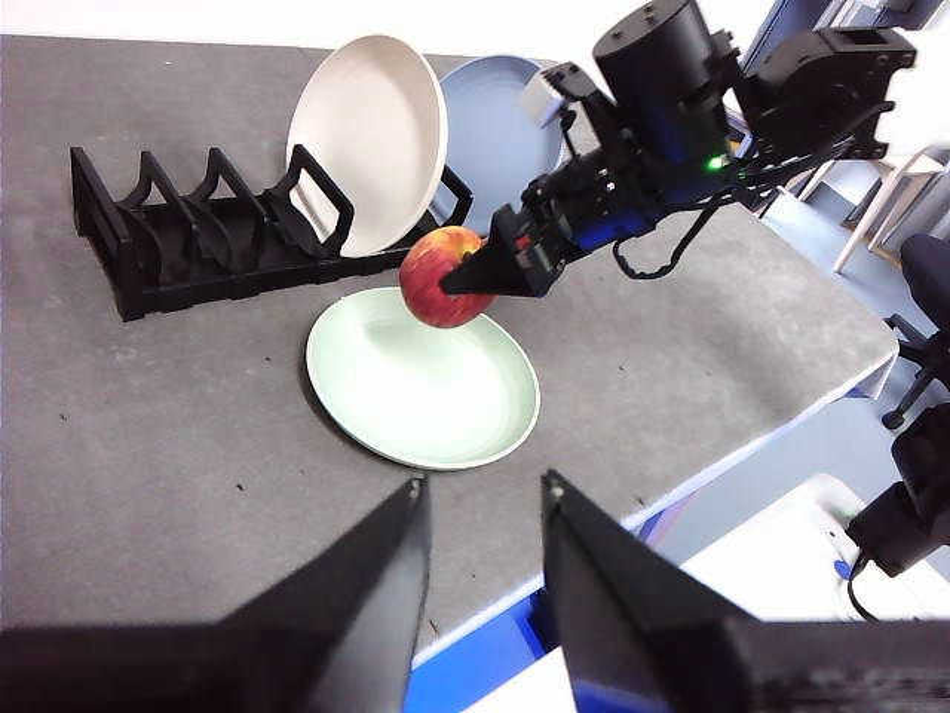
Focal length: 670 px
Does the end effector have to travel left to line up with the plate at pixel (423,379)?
yes

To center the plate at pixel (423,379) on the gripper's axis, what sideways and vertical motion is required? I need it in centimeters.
It's 5.3cm left and 14.7cm down.

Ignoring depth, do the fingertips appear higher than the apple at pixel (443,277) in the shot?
No.

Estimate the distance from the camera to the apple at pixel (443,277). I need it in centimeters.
About 50.3cm.

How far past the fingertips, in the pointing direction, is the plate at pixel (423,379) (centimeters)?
About 41.7cm, forward only.

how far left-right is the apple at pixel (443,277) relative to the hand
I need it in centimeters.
3.2cm left or so.

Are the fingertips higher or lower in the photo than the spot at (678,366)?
In the photo, the fingertips appear lower than the spot at (678,366).

